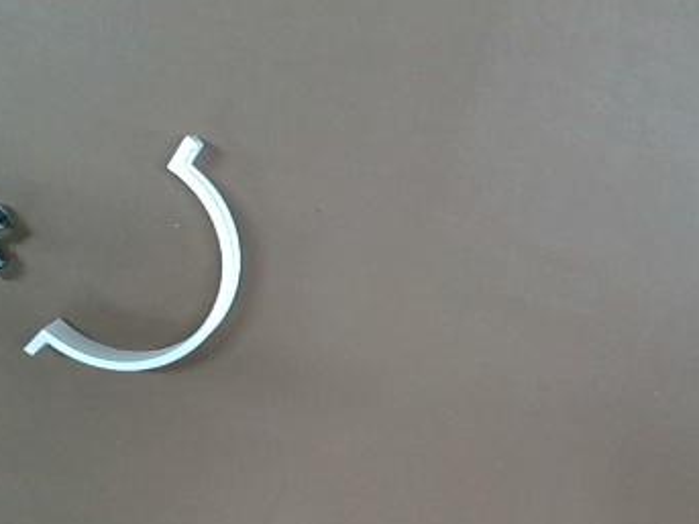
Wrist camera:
(1) Is the camera more than 300mm away from point (649, 186)? True or false?
Solution: true
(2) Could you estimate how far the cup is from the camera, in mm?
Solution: can't see any cup
